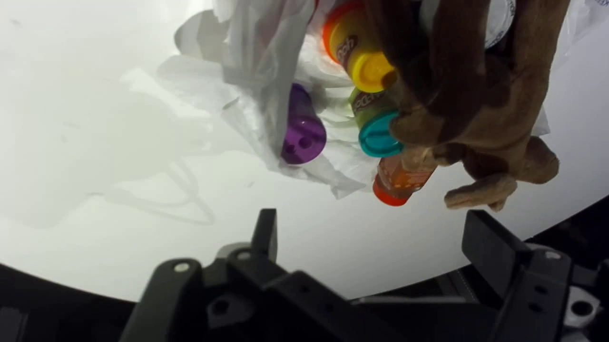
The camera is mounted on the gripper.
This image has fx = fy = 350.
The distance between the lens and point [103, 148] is 0.304 m.
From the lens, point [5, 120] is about 0.265 m away.
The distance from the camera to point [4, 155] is 0.287 m.
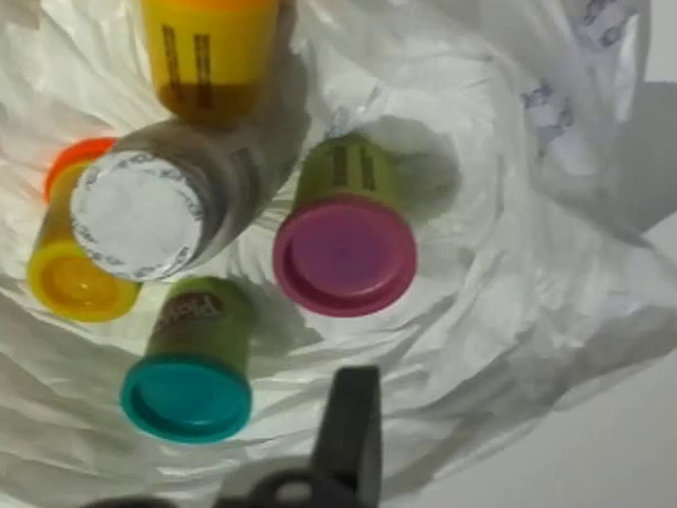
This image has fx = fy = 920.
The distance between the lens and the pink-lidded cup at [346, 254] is 0.325 m.
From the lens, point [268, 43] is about 0.301 m away.
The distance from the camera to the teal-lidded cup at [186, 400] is 0.377 m.
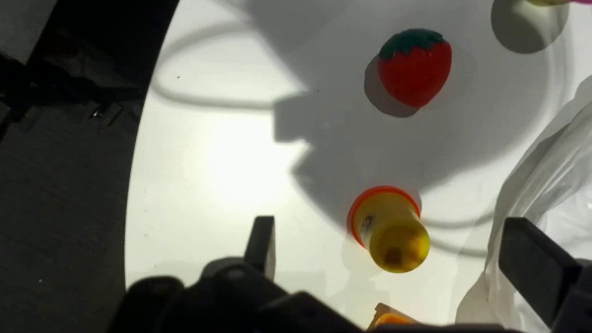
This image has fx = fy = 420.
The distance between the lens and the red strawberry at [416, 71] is 0.253 m.
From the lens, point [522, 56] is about 0.288 m away.
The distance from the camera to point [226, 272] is 0.114 m.
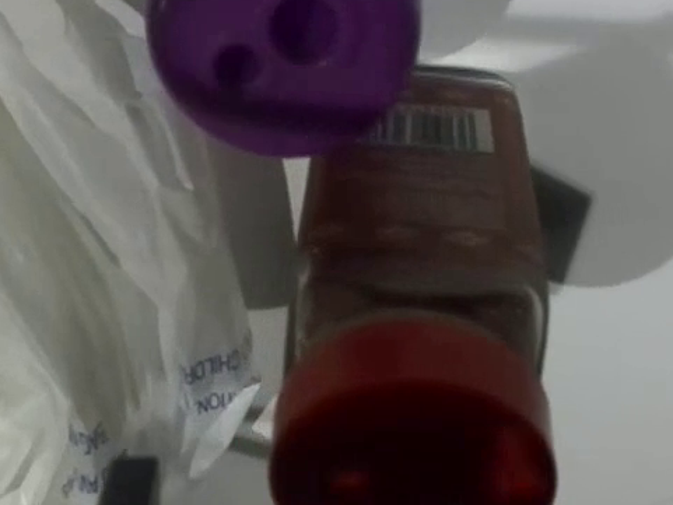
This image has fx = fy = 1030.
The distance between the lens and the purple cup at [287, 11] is 0.167 m.
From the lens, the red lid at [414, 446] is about 0.155 m away.
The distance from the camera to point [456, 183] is 0.190 m.
